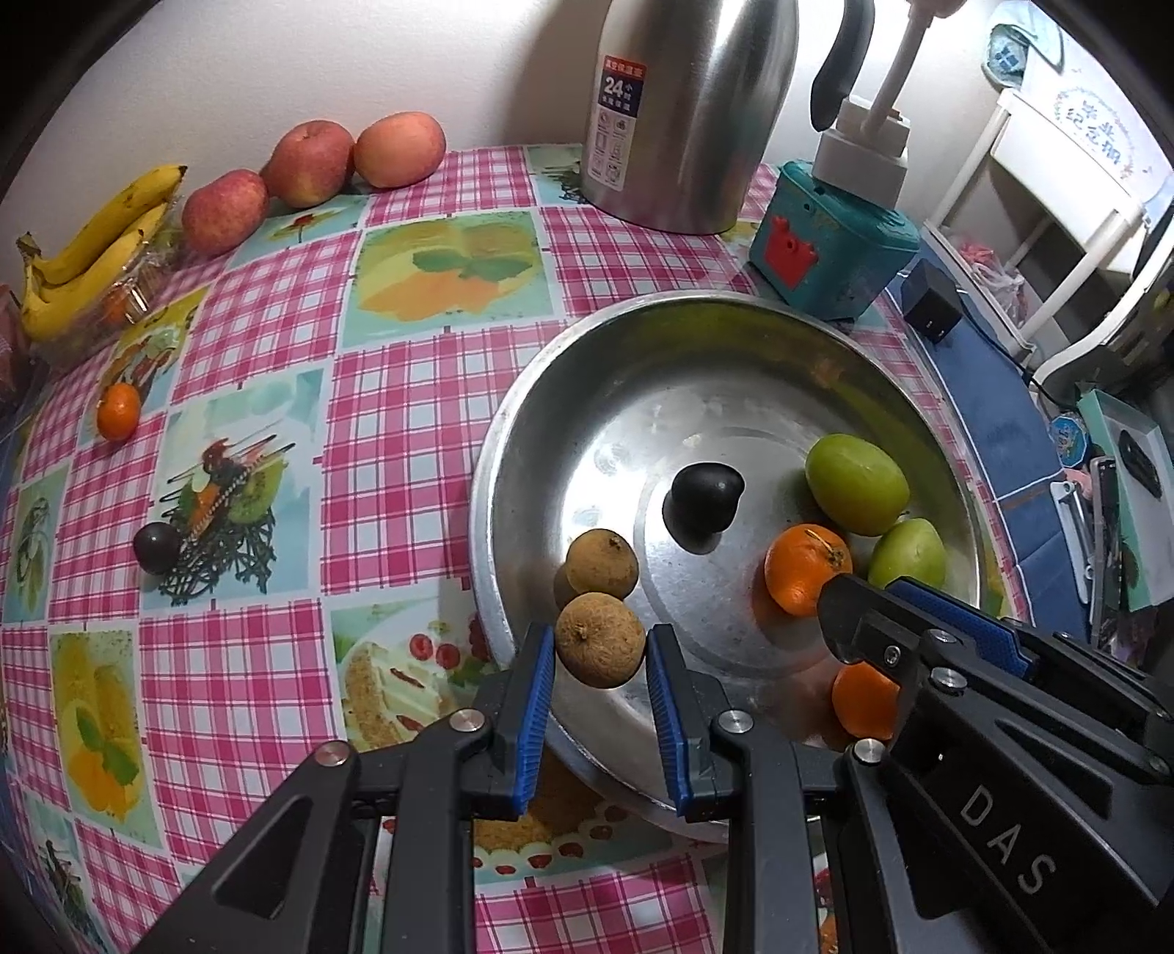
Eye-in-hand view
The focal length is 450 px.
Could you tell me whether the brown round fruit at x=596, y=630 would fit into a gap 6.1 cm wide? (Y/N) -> Y
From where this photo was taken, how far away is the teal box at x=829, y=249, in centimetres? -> 19.2 cm.
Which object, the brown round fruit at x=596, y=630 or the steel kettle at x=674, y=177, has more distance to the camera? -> I'd go with the steel kettle.
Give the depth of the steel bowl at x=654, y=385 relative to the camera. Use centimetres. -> 20.2 cm or so.
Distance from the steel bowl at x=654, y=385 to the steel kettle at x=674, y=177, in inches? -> 6.3 in or so.
